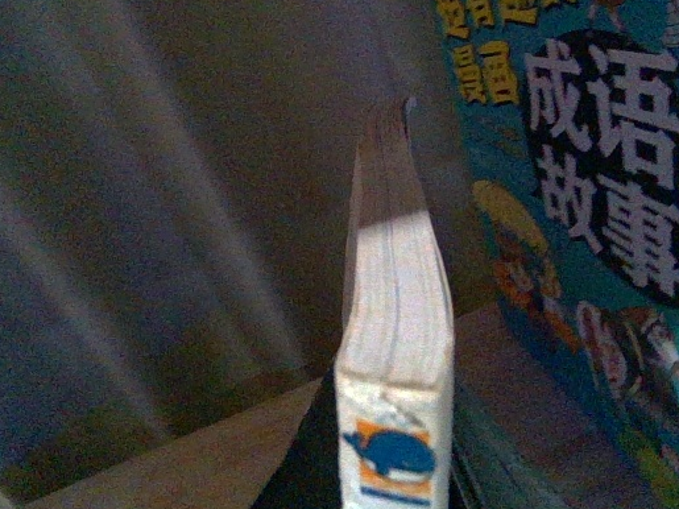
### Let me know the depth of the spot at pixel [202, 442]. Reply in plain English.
0.387 m or so.

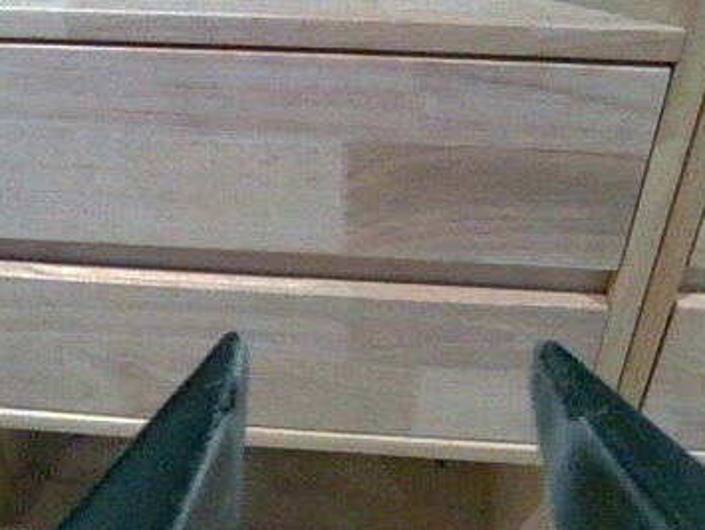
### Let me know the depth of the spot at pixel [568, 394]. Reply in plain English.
0.091 m or so.

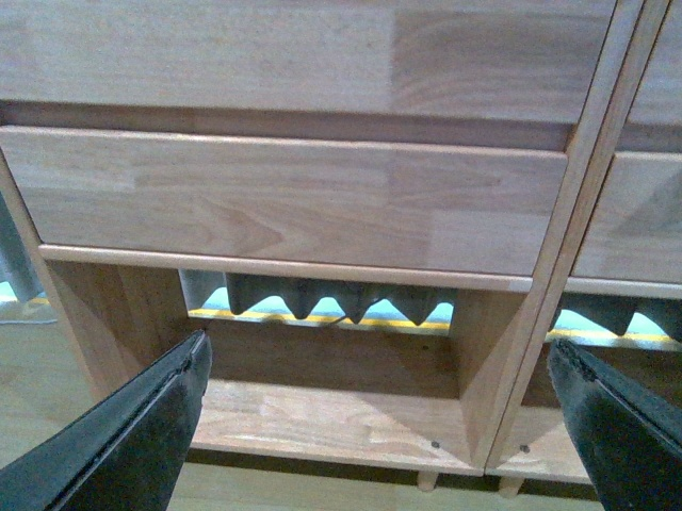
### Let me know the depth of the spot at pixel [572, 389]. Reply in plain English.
0.092 m or so.

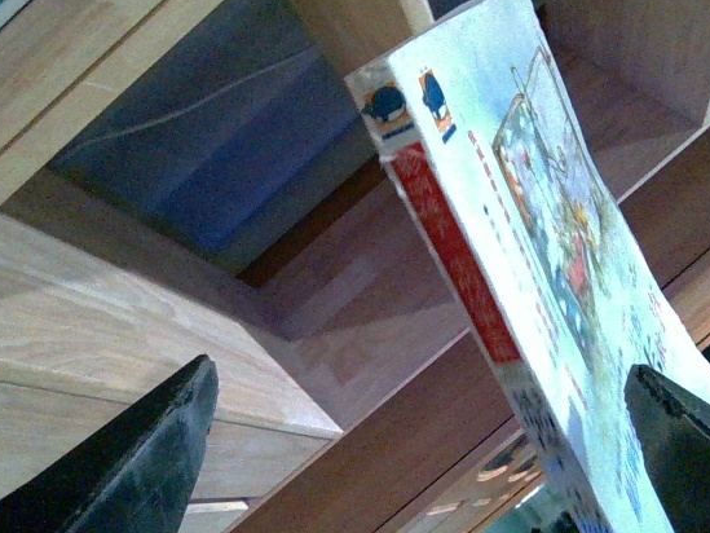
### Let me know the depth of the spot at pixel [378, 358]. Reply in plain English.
0.728 m or so.

